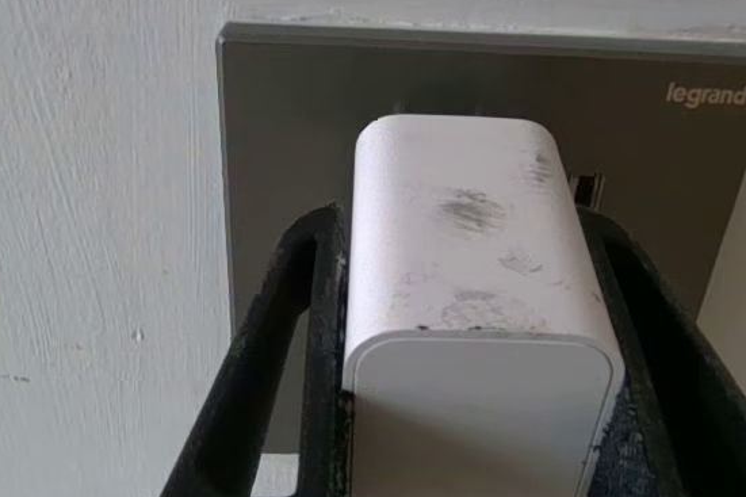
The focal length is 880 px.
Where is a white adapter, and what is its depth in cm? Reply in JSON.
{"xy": [471, 425], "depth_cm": 9.8}
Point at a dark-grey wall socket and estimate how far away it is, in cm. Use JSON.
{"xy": [283, 127], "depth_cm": 13.4}
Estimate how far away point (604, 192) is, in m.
0.141
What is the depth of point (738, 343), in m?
0.170
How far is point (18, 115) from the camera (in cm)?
14.3
